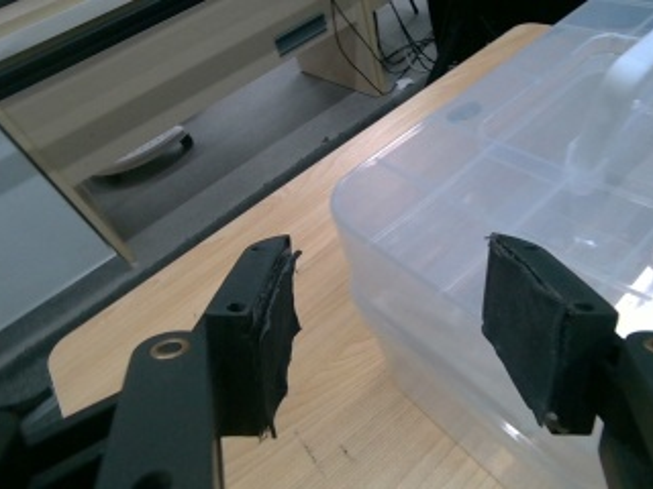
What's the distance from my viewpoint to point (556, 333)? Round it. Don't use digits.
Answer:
Seven centimetres
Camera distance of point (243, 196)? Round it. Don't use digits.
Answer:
One hundred fifty-eight centimetres
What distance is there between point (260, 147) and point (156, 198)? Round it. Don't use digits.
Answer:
Forty-five centimetres
